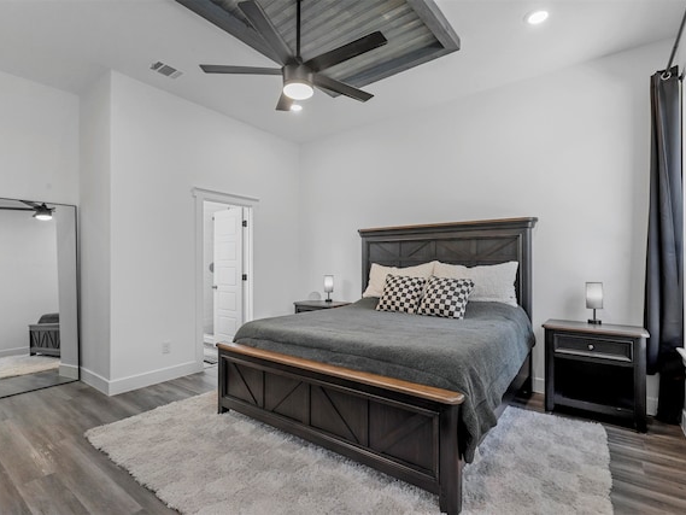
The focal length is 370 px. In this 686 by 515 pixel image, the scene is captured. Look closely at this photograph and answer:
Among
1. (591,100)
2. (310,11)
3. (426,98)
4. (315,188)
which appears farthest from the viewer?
(315,188)

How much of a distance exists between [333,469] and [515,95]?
3.81m

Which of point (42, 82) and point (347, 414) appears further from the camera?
point (42, 82)

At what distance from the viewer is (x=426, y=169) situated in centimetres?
442

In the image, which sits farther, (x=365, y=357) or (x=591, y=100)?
(x=591, y=100)

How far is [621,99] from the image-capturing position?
128 inches

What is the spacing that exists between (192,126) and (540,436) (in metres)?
4.53

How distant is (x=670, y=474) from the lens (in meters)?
2.16

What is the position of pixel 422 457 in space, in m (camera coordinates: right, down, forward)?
(0.42, 1.05, 1.93)

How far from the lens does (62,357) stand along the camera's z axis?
388cm

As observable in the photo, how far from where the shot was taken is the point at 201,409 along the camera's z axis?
310 cm

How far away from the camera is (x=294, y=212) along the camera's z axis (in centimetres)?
568

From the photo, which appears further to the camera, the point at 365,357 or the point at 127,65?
the point at 127,65

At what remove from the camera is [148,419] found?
2906 millimetres

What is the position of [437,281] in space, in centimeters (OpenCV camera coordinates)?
(88, 23, 345)

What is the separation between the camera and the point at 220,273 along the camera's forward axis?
567 centimetres

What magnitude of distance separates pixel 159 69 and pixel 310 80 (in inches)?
79.5

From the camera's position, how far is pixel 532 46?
3131 mm

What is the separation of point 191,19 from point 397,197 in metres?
2.82

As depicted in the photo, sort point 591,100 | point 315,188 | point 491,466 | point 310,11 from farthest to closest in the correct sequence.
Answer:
point 315,188 → point 591,100 → point 310,11 → point 491,466

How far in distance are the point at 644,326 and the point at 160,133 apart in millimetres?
4892

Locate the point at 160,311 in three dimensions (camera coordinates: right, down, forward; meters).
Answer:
(-1.96, 0.58, 3.94)

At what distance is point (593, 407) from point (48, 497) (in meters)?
3.67
